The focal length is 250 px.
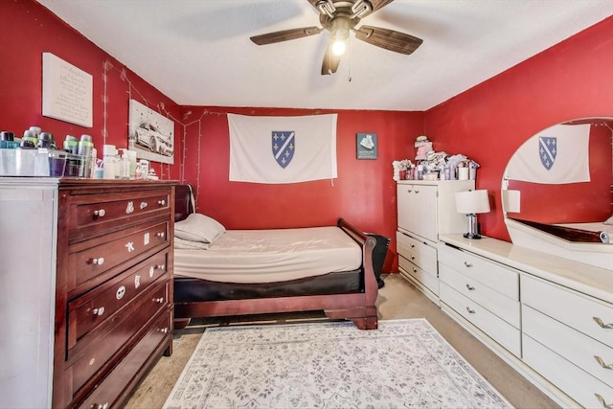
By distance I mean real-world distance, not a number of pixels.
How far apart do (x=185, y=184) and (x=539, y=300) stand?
11.5ft

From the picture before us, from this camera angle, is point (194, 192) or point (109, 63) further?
point (194, 192)

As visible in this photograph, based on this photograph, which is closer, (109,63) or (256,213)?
(109,63)

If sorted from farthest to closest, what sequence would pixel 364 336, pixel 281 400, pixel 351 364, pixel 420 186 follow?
1. pixel 420 186
2. pixel 364 336
3. pixel 351 364
4. pixel 281 400

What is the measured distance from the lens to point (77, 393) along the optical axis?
3.50 feet

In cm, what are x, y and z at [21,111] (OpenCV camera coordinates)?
(-159, -52, 140)

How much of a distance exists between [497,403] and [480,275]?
2.83 feet

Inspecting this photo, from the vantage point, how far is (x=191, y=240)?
2262mm

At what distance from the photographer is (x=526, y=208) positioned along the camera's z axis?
2145mm

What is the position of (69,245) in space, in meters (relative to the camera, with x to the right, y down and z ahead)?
(-0.95, 0.17, 1.00)

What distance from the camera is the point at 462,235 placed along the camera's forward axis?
2562 mm

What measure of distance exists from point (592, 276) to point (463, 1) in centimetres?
176

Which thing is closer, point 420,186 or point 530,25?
point 530,25

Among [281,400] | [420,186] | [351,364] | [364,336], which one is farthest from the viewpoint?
[420,186]

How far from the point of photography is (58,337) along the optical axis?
970mm

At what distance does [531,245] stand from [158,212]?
2871 millimetres

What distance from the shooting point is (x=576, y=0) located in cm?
144

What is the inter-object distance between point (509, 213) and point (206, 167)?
11.3 feet

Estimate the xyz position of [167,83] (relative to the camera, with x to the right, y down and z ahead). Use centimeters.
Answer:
(-146, -126, 261)

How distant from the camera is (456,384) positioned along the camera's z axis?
1.59 m

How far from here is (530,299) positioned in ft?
5.27

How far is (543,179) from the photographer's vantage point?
204cm

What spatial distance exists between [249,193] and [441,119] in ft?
8.95
